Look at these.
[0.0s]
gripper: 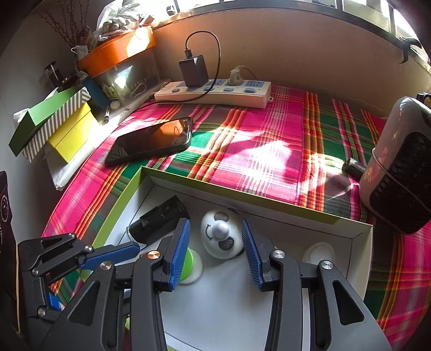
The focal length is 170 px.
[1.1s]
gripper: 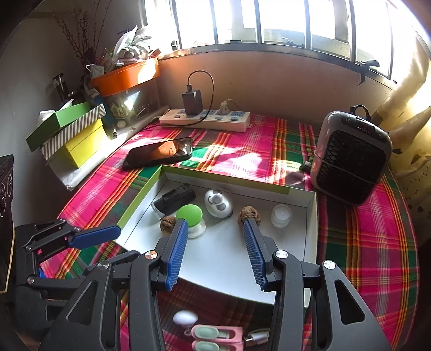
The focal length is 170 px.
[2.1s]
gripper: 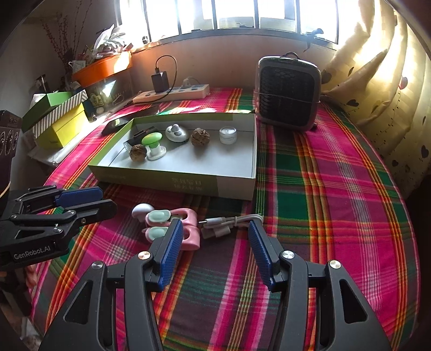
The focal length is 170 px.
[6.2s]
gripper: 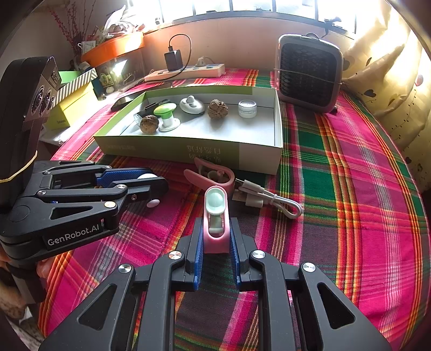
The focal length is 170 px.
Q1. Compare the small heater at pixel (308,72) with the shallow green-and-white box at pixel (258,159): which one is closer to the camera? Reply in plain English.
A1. Closer: the shallow green-and-white box

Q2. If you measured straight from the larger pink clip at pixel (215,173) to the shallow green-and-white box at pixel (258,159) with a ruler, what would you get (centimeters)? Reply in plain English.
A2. I'd say 4.0cm.

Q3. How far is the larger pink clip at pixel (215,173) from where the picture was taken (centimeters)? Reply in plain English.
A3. I'd say 14.9cm.

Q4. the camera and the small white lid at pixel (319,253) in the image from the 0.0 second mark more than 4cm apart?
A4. Yes

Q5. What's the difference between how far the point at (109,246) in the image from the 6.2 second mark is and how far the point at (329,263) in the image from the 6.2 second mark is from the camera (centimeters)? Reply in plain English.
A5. Roughly 2.7cm.

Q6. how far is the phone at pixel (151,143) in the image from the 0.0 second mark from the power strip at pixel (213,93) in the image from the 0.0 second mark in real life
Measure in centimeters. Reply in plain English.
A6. roughly 14.6cm

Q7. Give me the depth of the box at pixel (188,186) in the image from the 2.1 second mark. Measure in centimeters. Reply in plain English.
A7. 18.2cm.

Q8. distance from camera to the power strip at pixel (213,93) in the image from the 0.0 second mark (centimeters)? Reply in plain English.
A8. About 27.8cm.

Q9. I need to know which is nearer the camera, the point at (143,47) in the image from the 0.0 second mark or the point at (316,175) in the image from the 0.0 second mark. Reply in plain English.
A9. The closer one is the point at (316,175) in the image from the 0.0 second mark.

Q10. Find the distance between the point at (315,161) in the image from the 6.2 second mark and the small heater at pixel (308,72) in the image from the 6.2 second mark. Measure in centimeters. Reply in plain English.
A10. 15.3cm or so.

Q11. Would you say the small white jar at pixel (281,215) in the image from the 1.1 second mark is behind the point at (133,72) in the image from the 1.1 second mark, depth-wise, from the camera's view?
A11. No

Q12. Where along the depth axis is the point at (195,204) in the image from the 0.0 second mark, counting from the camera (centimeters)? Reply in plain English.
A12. Estimated at 17.2cm.

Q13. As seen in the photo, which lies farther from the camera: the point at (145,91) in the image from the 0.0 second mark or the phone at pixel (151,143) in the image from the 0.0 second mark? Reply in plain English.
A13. That would be the point at (145,91) in the image from the 0.0 second mark.

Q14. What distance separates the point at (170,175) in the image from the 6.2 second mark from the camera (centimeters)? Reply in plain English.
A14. Approximately 17.0cm.

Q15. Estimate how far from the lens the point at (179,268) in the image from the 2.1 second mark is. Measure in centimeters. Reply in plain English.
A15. Depth: 13.5cm.

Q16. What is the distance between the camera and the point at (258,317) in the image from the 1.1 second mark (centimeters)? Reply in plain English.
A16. I'd estimate 12.8cm.

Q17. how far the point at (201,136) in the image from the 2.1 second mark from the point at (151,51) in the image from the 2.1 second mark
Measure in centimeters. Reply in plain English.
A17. ~56.5cm

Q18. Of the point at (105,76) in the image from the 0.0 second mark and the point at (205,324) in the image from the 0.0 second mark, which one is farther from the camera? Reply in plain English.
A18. The point at (105,76) in the image from the 0.0 second mark is further away.

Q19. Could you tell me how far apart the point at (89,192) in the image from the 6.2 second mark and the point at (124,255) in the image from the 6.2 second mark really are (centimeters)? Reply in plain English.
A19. 6.6cm

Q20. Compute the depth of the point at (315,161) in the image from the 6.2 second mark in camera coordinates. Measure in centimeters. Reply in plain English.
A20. It's roughly 16.4cm from the lens.

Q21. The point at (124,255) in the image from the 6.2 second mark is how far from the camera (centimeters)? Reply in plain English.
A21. Estimated at 11.8cm.

